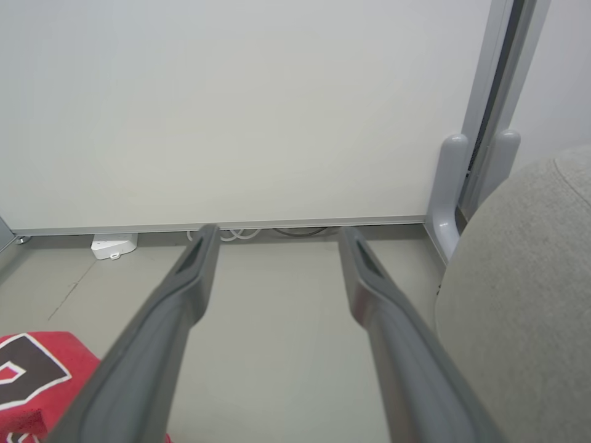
Prompt: Camera distance of the spot at (235, 345)? In cm, please. Answer in JSON.
Response: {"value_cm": 48.4}

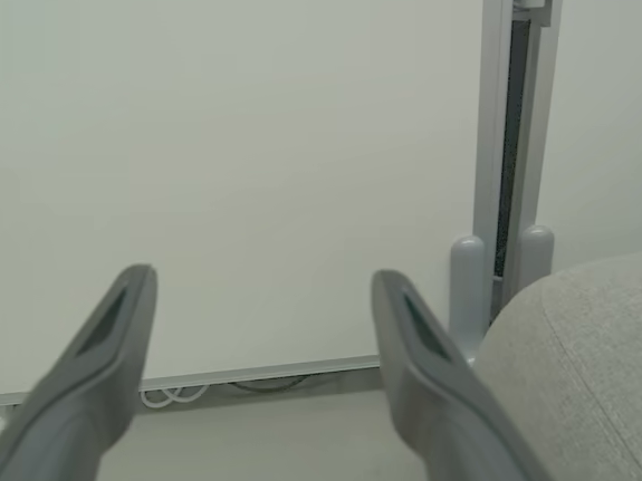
Prompt: Camera distance of the spot at (222, 445)? In cm, please. Answer in JSON.
Response: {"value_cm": 70.8}

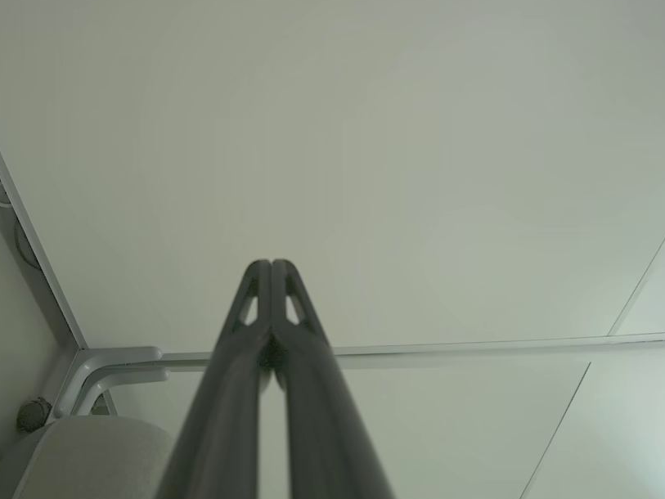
Prompt: Camera distance of the spot at (542, 333)? In cm, please. Answer in JSON.
Response: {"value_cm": 93.1}

